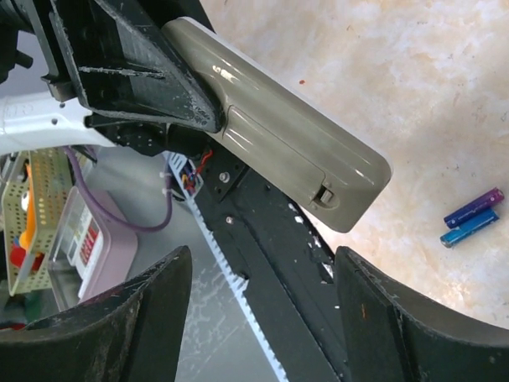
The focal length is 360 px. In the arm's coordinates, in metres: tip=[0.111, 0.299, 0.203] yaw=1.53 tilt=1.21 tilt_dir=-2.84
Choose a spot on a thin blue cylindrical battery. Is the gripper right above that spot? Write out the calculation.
Thin blue cylindrical battery: pixel (486, 217)
Where the gripper would land: (425, 267)
Gap right in the image ≈ 0.050 m
Gap up in the image ≈ 0.034 m
Image right, in the arm's axes = (cos(yaw), sin(yaw)) = (cos(1.53), sin(1.53)) = (0.041, 0.999)
Image up, in the arm's axes = (-sin(yaw), cos(yaw)) = (-0.999, 0.041)
Move = gap right · image right + gap up · image up = 0.050 · (0.041, 0.999) + 0.034 · (-0.999, 0.041) = (-0.032, 0.051) m
New position = tip + move = (0.111, 0.299) + (-0.032, 0.051) = (0.079, 0.350) m
Distance to move = √((-0.032)² + 0.051²) = 0.060 m
Lined up (within 0.02 m)? 0.060 ≥ 0.02, so no
